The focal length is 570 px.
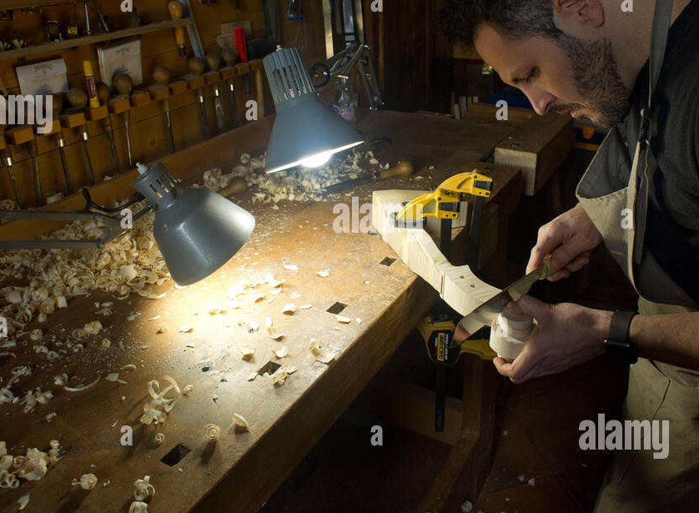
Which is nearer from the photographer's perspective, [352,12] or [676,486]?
[676,486]

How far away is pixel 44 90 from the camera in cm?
208

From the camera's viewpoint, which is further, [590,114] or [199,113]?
[199,113]

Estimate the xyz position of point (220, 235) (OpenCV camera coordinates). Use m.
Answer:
(-0.29, -0.05, 1.33)

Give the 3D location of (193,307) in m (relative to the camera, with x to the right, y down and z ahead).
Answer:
(-0.45, 0.15, 1.69)

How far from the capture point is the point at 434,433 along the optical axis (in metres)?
2.57

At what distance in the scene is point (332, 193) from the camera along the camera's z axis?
237 centimetres

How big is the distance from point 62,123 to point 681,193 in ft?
6.44

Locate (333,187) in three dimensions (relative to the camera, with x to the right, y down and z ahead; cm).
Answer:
(-6, -29, 239)

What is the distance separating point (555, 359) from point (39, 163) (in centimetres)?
192

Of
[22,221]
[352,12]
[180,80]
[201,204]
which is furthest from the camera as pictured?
[352,12]

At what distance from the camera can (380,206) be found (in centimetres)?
206

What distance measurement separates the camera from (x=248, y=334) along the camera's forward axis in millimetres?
1552

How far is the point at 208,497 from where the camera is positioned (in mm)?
1111

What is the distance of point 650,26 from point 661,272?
58cm

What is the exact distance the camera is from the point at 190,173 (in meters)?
2.57

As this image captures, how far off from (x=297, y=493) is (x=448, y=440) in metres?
0.73

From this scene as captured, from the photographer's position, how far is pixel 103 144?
2397 millimetres

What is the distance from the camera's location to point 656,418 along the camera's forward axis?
1606 mm

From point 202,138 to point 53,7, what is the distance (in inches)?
34.3

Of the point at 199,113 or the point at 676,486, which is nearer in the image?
the point at 676,486

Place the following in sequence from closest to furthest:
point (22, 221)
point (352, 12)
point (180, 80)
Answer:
point (22, 221) < point (180, 80) < point (352, 12)

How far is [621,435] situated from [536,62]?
1.18m
